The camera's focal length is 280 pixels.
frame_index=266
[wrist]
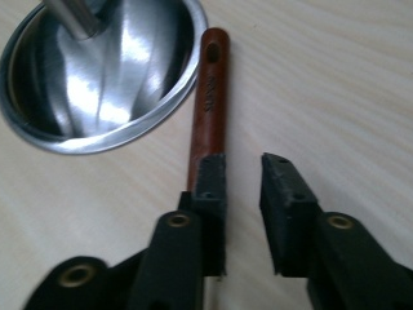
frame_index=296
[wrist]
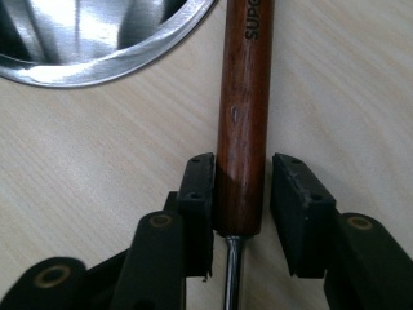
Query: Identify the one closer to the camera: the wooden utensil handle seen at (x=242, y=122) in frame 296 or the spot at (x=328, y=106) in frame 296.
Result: wooden utensil handle seen at (x=242, y=122) in frame 296
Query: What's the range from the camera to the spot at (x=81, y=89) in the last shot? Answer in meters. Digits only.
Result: 0.124
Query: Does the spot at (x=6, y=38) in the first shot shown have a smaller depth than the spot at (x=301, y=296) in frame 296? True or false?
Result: False
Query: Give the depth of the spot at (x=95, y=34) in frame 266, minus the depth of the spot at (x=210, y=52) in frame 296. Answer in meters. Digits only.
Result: 0.057
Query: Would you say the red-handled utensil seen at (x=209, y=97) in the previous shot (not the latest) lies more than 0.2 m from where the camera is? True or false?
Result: False
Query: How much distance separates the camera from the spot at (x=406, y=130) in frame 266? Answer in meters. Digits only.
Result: 0.141
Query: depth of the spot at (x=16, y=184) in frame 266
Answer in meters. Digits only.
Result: 0.172
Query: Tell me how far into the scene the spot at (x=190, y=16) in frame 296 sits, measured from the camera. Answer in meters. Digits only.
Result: 0.120
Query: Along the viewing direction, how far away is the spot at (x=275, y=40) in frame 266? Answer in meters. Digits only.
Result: 0.174
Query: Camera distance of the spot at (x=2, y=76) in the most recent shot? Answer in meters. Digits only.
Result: 0.126
